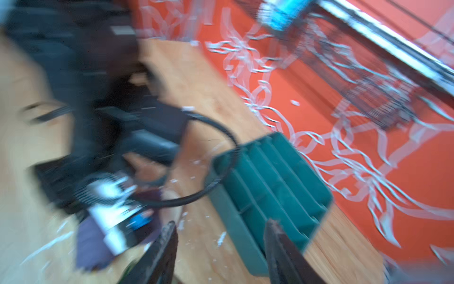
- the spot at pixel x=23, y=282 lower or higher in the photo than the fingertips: Lower.
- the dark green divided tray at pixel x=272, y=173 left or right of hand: Right.
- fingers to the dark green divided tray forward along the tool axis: 0.275 meters.
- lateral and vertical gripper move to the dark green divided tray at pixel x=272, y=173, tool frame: Right by 0.137 meters, down by 0.182 meters.
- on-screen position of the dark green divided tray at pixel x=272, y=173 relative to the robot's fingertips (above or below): Above.
